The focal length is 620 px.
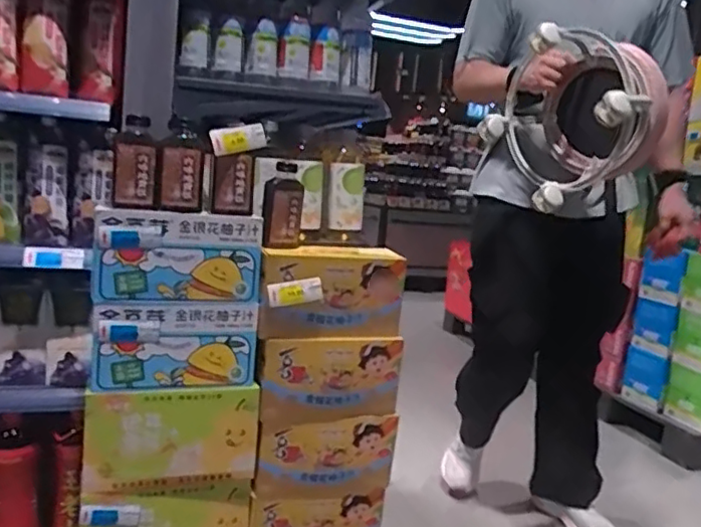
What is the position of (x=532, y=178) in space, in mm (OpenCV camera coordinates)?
(406, -189, 1385)

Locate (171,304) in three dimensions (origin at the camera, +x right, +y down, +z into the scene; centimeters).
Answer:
(-32.2, 7.3, 111.5)

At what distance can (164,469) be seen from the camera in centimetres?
114.0

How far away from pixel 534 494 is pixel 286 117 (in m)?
1.335

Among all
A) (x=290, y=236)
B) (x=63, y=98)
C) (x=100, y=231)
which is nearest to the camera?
(x=100, y=231)

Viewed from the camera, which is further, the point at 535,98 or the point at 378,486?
the point at 535,98

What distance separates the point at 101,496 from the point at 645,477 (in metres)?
1.838

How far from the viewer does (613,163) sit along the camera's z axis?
1254mm

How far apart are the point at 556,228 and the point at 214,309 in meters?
0.914

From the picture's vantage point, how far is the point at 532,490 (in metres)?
1.887

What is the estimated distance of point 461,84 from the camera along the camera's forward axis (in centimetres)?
163.0

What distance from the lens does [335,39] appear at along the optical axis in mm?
1222

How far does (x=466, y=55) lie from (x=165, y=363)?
1069 mm

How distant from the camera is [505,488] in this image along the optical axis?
191.6cm

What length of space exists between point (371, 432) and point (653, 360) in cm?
164.9

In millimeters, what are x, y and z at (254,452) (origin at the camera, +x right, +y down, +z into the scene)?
(-185, 364, 1200)

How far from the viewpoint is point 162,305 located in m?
1.114

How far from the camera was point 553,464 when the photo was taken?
1.831m

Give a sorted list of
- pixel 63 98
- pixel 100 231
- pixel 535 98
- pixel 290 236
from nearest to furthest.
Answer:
pixel 100 231, pixel 290 236, pixel 63 98, pixel 535 98

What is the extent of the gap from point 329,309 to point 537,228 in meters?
0.682

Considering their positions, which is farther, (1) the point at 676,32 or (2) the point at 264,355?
(1) the point at 676,32

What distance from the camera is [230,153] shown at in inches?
41.75
